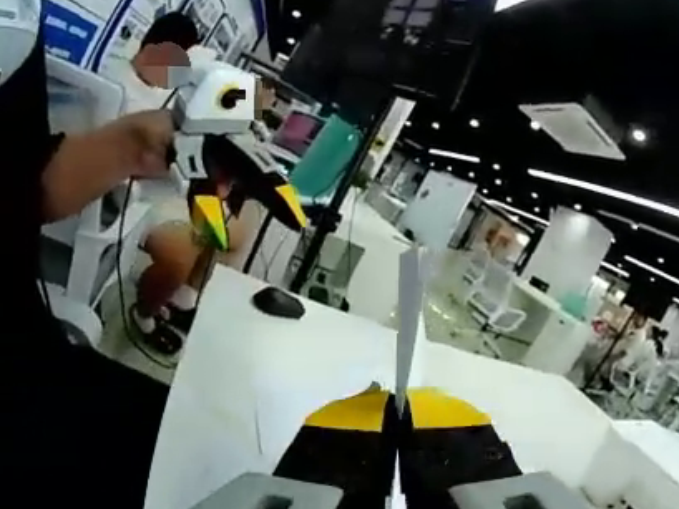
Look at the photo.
- the depth at the spot at pixel (472, 168)? Round it. Spell it out.
- five hundred thirty centimetres
- What's the camera's distance to the spot at pixel (507, 2)? Round it. Spell it out.
- one hundred sixty-nine centimetres
- Of the spot at pixel (556, 196) and the spot at pixel (178, 111), which one is farther from the camera?
- the spot at pixel (556, 196)
- What's the range from the camera to the spot at pixel (417, 25)? Round it. Spell it out.
- seventy-five centimetres
- how far between the spot at pixel (417, 25) and the spot at pixel (432, 367)
Round it. Spell it out.
- eighty-four centimetres
